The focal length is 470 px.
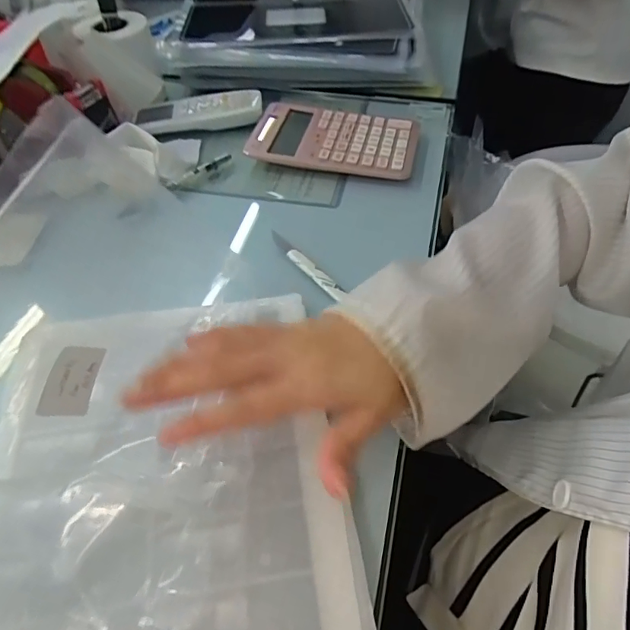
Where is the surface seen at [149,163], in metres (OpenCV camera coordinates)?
(-0.166, -0.153, 0.472)

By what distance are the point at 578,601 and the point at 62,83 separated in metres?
0.602

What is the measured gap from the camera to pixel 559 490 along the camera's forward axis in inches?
10.95

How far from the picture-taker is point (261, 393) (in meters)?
0.245

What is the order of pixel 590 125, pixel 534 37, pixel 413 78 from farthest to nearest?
pixel 590 125, pixel 534 37, pixel 413 78

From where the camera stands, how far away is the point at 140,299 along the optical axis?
18.81 inches

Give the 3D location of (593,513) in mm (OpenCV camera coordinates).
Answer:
(147, 105, 248)

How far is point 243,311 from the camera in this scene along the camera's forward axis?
0.368m

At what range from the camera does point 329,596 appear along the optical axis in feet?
0.810

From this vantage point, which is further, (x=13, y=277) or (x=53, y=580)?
(x=13, y=277)

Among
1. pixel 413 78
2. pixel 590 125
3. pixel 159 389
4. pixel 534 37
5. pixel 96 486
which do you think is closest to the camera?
pixel 159 389

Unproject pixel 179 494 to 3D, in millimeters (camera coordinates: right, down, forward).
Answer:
(-80, 107, 280)

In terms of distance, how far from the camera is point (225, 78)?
0.591 m

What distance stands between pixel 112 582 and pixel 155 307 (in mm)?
278

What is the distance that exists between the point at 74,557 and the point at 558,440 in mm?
305

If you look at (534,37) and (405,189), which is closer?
(405,189)

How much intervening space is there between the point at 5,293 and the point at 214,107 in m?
0.297

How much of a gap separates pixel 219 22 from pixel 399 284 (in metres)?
0.790

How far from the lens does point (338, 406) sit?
24.5 cm

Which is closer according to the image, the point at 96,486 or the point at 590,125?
the point at 96,486

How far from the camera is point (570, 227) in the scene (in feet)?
1.028

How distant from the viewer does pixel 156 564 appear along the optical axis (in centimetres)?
25.8
